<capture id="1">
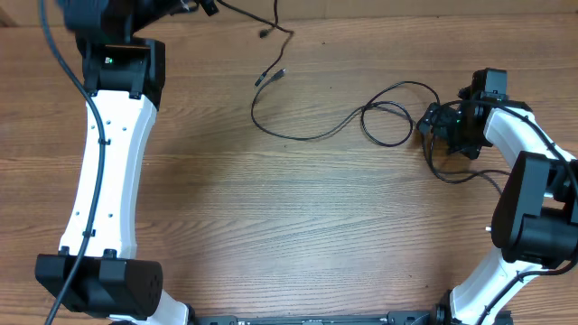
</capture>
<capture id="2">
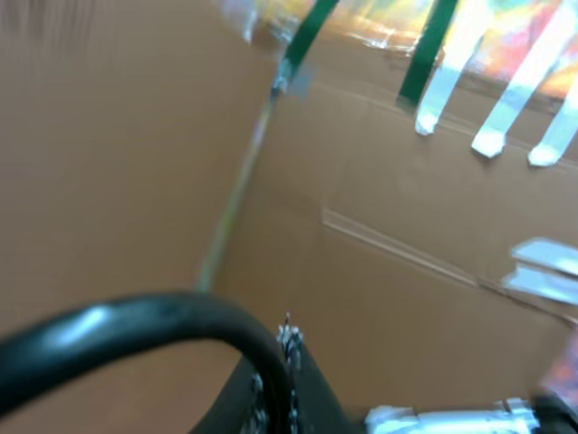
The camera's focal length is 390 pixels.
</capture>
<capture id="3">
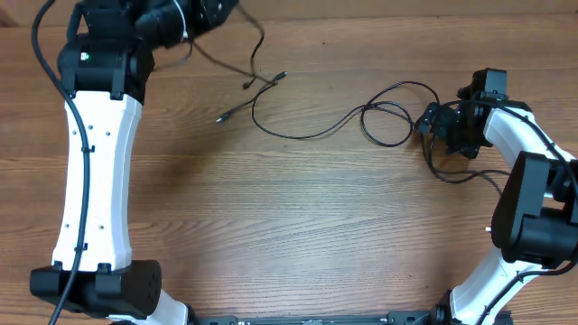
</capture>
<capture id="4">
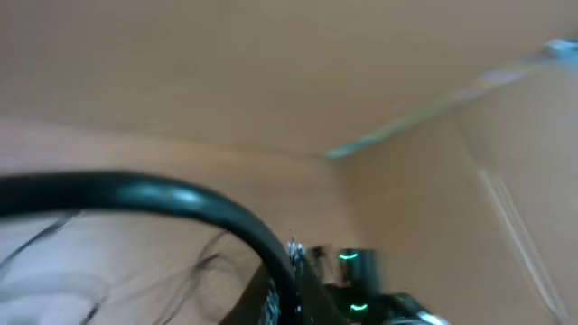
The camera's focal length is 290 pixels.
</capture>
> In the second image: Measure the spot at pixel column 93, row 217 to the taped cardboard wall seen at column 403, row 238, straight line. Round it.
approx. 66cm
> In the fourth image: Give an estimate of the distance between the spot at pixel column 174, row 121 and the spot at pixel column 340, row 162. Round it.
approx. 67cm
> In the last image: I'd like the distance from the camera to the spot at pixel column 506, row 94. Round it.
approx. 80cm
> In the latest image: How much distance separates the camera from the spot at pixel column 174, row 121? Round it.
approx. 56cm
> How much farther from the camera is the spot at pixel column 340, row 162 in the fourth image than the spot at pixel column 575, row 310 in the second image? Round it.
24cm
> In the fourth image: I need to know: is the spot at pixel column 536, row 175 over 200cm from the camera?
no
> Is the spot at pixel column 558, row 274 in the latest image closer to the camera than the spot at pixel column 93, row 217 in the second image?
no
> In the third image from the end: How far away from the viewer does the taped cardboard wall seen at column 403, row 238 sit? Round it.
approx. 92cm
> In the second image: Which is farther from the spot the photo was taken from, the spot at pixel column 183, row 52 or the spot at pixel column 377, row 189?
the spot at pixel column 377, row 189
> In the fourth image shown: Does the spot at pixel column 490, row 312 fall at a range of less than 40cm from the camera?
no
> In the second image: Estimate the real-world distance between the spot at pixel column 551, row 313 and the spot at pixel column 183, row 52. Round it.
approx. 90cm
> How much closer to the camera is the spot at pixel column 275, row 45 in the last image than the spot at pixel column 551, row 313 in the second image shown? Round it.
41cm
